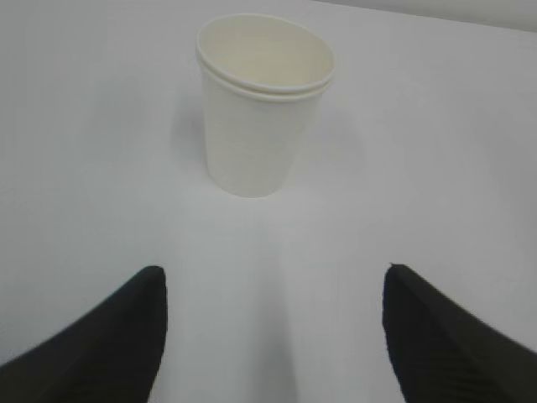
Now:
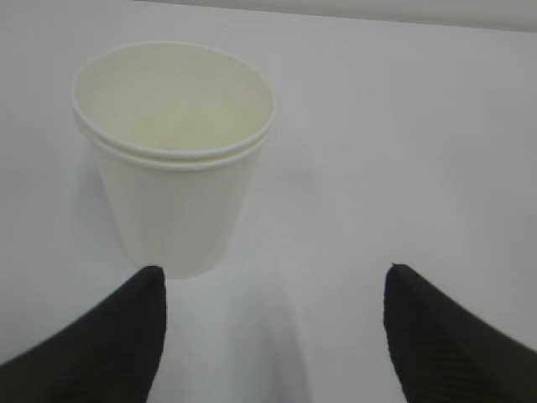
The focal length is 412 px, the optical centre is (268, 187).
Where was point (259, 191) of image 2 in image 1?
[308, 144]
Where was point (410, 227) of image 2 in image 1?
[431, 186]
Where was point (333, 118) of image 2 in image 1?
[377, 95]
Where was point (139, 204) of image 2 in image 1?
[228, 127]
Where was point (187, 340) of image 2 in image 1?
[248, 237]
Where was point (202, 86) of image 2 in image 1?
[278, 49]
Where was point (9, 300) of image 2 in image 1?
[123, 193]
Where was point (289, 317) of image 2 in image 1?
[324, 234]
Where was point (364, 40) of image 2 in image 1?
[413, 32]
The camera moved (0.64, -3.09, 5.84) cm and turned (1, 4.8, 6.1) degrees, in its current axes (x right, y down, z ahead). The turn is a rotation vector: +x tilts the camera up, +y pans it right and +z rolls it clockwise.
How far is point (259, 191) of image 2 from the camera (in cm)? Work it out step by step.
Same point in image 1: (308, 144)
Lens distortion: small
Without the rotation = (308, 144) rotated by (-1, -4.8, -6.1) degrees = (269, 149)
Parallax in y = 149 - 191 = -42 px
Pixels from centre = 149 - 187 = -38 px
Depth = (focal length × move down - pixels from centre × move ahead) / parallax = (412 × (-3.09) - (-38) × 5.84) / (-42) = (-1273.08 - (-221.92)) / (-42) = -1051.16 / (-42) = 25.0 cm
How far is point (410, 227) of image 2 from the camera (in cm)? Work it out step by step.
Same point in image 1: (431, 186)
Lens distortion: small
Without the rotation = (431, 186) rotated by (-1, -4.8, -6.1) degrees = (392, 178)
Parallax in y = 178 - 227 = -49 px
Pixels from centre = 178 - 187 = -9 px
Depth = (focal length × move down - pixels from centre × move ahead) / parallax = (412 × (-3.09) - (-9) × 5.84) / (-49) = (-1273.08 - (-52.56)) / (-49) = -1220.52 / (-49) = 24.9 cm
